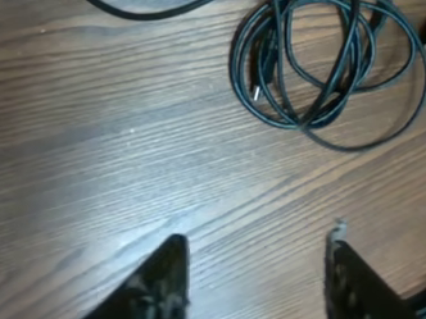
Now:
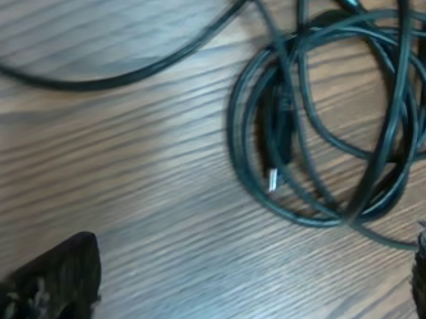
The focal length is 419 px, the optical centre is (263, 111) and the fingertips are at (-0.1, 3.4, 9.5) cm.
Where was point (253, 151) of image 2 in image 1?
[245, 72]
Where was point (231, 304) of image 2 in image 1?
[216, 168]
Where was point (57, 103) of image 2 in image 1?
[120, 23]
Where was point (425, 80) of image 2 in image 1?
[370, 40]
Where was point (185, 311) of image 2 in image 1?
[186, 169]
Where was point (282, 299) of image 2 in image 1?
[249, 170]
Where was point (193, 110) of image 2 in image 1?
[209, 39]
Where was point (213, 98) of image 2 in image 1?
[224, 32]
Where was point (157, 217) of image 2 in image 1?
[176, 106]
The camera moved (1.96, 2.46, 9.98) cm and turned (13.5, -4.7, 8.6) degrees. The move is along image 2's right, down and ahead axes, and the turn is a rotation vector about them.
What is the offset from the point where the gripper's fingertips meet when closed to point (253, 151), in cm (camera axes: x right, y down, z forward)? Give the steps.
Same point in image 1: (245, 72)
Lens distortion: small
With the camera's turn undone = (245, 72) rotated by (-13.5, 4.7, -8.6) degrees = (281, 171)
Disparity in x = 281 - 253 = 28 px
Pixels from centre = 281 - 263 = 18 px
Depth = (focal length · move right - pixels from centre · move ahead) / disparity = (419 · 1.96 - 18 · 9.98) / 28 = (821.24 - 179.64) / 28 = 641.6 / 28 = 22.9 cm
Right of the camera = (x - centre x) · depth / focal length = (253 - 263) · 22.9 / 419 = -0.5 cm
Down from the camera = (y - centre y) · depth / focal length = (151 - 111) · 22.9 / 419 = 2.2 cm
Offset = (right, down, depth) - fingertips = (-0.5, 2.2, 22.9) - (-0.1, 3.4, 9.5) = (-0.4, -1.2, 13.4) cm
Between the fingers? no
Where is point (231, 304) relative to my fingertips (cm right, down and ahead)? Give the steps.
Same point in image 1: (216, 168)
Lens distortion: small
With the camera's turn undone = (216, 168) rotated by (-13.5, 4.7, -8.6) degrees = (266, 277)
Disparity in x = 266 - 231 = 35 px
Pixels from centre = 266 - 263 = 3 px
Depth = (focal length · move right - pixels from centre · move ahead) / disparity = (419 · 1.96 - 3 · 9.98) / 35 = (821.24 - 29.94) / 35 = 791.3 / 35 = 22.6 cm
Right of the camera = (x - centre x) · depth / focal length = (231 - 263) · 22.6 / 419 = -1.7 cm
Down from the camera = (y - centre y) · depth / focal length = (304 - 111) · 22.6 / 419 = 10.4 cm
Offset = (right, down, depth) - fingertips = (-1.7, 10.4, 22.6) - (-0.1, 3.4, 9.5) = (-1.6, 7.0, 13.1) cm
Between the fingers? no
